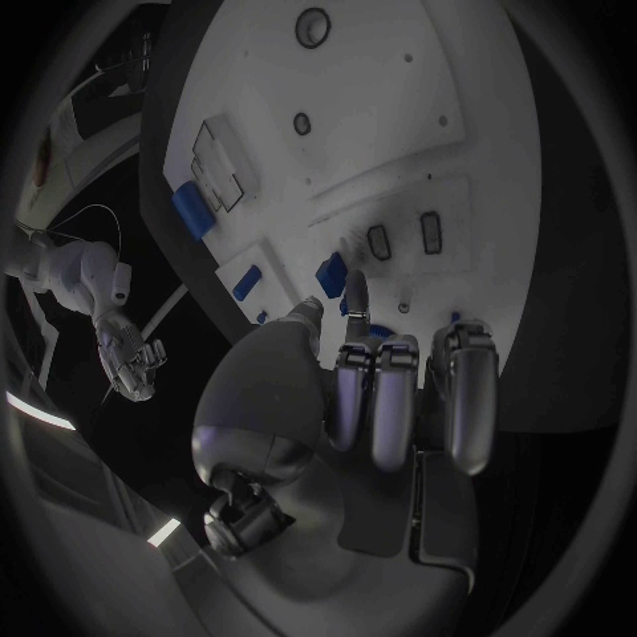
**Question:** Which is the more faraway one, pixel 323,250 or pixel 398,198? Tell me briefly.
**Answer:** pixel 323,250

**Question:** How far is it from pixel 341,305 over to pixel 323,250? Answer in a sentence.
**Answer:** That's roughly 4.9cm.

**Question:** What distance is pixel 220,179 from the camera at? Tell me briefly.
**Answer:** 13.5cm, roughly.

**Question:** Need the closer of pixel 205,279 and pixel 463,288 to the camera. Answer in a sentence.
**Answer:** Pixel 463,288 sits closer.

